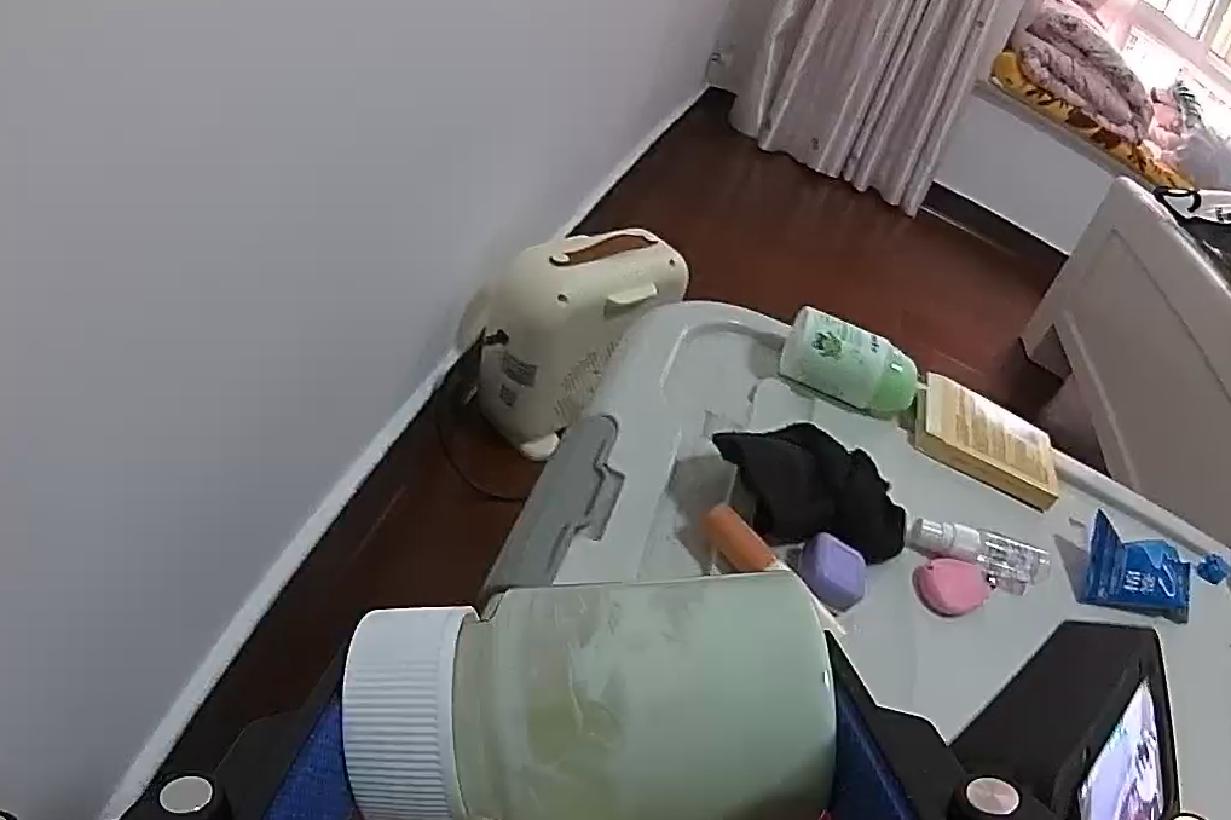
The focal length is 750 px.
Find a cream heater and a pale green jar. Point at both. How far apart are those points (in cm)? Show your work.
Cream heater: pixel (577, 341), depth ≈ 74.9 cm
Pale green jar: pixel (637, 710), depth ≈ 9.6 cm
Gap in the image plane ≈ 16.1 cm
Depth gap = 74.9 - 9.6 = 65.3 cm
Distance = √(gap in the image plane² + depth gap²) = √(16.1² + 65.3²) = 67.3 cm
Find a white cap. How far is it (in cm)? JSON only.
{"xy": [402, 716], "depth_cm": 9.6}
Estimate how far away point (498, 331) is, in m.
0.75
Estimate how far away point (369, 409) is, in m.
0.65
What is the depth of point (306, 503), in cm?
58.9
